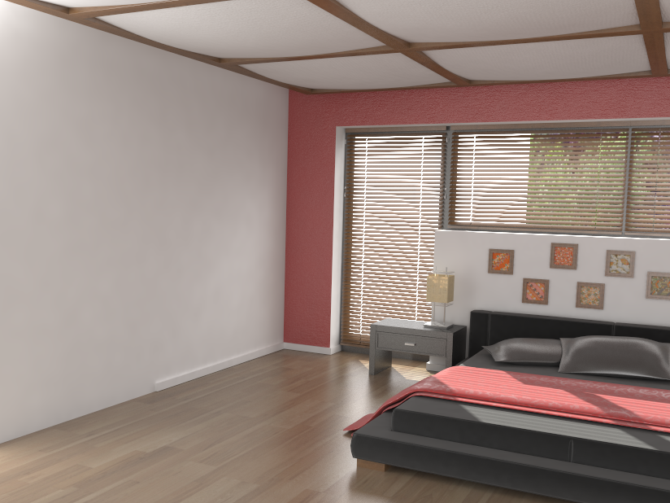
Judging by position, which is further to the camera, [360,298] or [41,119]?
[360,298]

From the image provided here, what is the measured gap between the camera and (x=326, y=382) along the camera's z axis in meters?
5.66

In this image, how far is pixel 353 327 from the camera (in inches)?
268

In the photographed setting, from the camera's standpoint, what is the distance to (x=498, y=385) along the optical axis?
4259 mm

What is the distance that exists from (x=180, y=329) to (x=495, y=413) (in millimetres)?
2608

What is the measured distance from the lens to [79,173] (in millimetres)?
4462

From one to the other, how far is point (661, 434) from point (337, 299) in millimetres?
3631

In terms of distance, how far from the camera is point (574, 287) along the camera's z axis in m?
5.66

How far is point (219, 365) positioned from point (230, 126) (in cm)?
197

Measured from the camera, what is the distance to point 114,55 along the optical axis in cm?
469

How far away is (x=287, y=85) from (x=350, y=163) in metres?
1.09

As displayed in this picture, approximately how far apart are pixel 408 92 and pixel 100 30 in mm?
2719

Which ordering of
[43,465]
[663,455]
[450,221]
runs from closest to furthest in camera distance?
[663,455]
[43,465]
[450,221]

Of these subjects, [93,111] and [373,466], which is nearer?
[373,466]

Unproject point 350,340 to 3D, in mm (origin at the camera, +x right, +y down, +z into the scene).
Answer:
(150, 846, 6833)

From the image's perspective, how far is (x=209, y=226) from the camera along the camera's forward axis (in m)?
5.74

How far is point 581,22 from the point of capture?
374 cm

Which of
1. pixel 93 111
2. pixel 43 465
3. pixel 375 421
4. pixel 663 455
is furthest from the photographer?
pixel 93 111

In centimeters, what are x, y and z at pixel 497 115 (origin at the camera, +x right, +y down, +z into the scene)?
(132, -111, 596)

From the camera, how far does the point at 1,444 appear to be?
3.99 m

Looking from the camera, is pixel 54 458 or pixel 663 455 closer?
pixel 663 455

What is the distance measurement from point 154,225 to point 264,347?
1949mm

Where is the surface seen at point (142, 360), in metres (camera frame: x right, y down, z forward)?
(-1.37, 0.77, 5.08)
